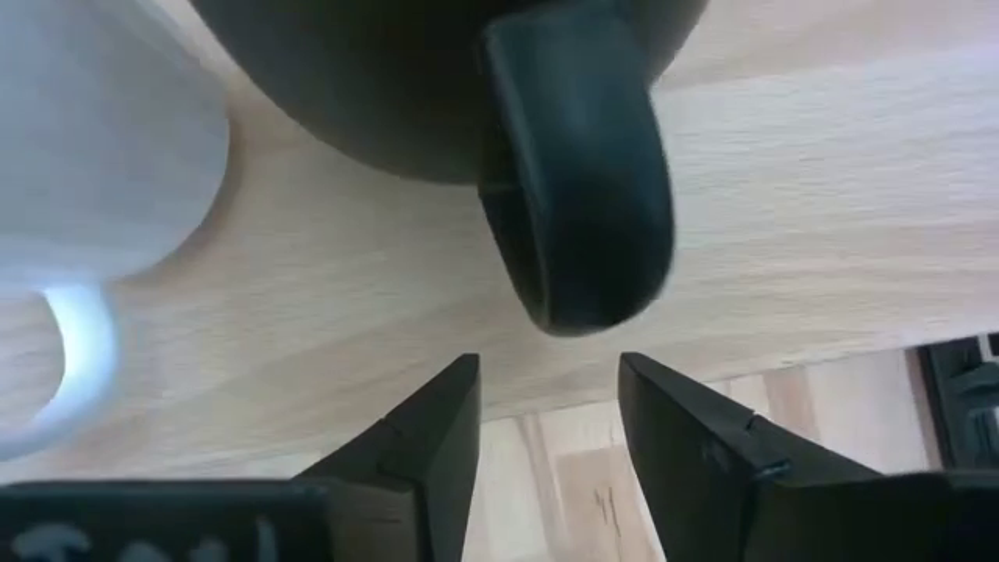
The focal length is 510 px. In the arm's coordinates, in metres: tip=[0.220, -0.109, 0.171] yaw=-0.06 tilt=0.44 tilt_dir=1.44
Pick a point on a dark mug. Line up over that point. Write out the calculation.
Dark mug: at (462, 91)
Where the gripper would land: (532, 358)
Offset right in the picture ≈ -0.018 m
Offset up in the picture ≈ 0.043 m
Picture right, in the arm's axes = (cos(yaw), sin(yaw)) = (cos(-0.06), sin(-0.06)) = (0.998, -0.060)
Picture up, in the arm's axes = (-sin(yaw), cos(yaw)) = (0.060, 0.998)
Move = offset right * picture right + offset up * picture up = -0.018 * (0.998, -0.060) + 0.043 * (0.060, 0.998) = (-0.015, 0.044) m
Goal = tip + move = (0.220, -0.109) + (-0.015, 0.044) = (0.205, -0.065) m
Distance to move = sqrt((-0.015)^2 + 0.044^2) = 0.046 m
Lined up before moving (within 0.02 m)? 0.046 >= 0.02, so no
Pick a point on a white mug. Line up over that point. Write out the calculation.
White mug: at (113, 108)
Where the gripper would land: (532, 358)
Offset right in the picture ≈ -0.086 m
Offset up in the picture ≈ 0.050 m
Picture right, in the arm's axes = (cos(yaw), sin(yaw)) = (cos(-0.06), sin(-0.06)) = (0.998, -0.060)
Picture up, in the arm's axes = (-sin(yaw), cos(yaw)) = (0.060, 0.998)
Move = offset right * picture right + offset up * picture up = -0.086 * (0.998, -0.060) + 0.050 * (0.060, 0.998) = (-0.083, 0.055) m
Goal = tip + move = (0.220, -0.109) + (-0.083, 0.055) = (0.137, -0.054) m
Distance to move = sqrt((-0.083)^2 + 0.055^2) = 0.100 m
Lined up before moving (within 0.02 m)? 0.100 >= 0.02, so no
